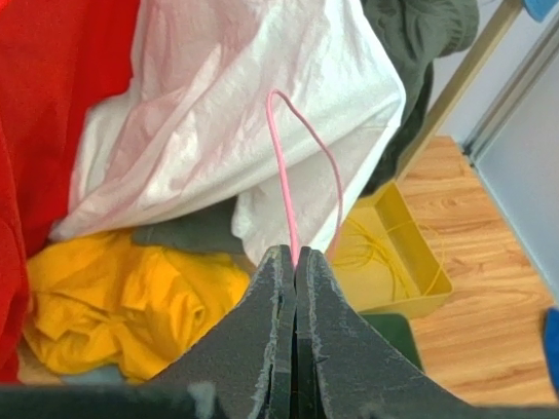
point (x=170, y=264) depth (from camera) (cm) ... 69
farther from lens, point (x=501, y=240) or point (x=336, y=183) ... point (x=501, y=240)
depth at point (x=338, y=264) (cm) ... 93
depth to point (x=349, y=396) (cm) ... 7
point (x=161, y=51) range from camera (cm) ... 71
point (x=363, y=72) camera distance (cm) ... 50
